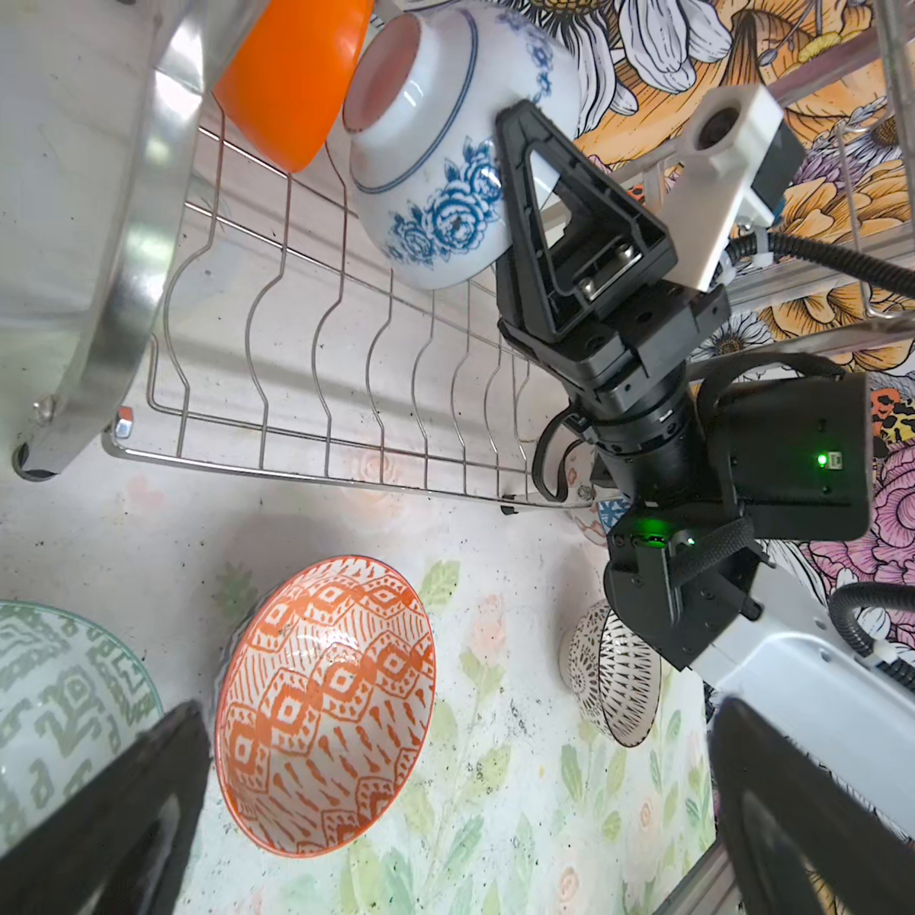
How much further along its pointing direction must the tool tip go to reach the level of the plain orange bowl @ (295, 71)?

17.4 centimeters

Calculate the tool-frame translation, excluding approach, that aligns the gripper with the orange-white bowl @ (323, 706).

Left by 7.3 centimeters; down by 15.7 centimeters

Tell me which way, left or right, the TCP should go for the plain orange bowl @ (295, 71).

Left

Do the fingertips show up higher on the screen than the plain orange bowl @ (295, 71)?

No

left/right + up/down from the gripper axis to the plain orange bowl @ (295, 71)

Left by 6.1 centimeters; up by 11.8 centimeters

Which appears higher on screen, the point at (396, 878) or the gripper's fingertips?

The gripper's fingertips

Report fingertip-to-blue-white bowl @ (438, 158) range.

18.3 centimeters

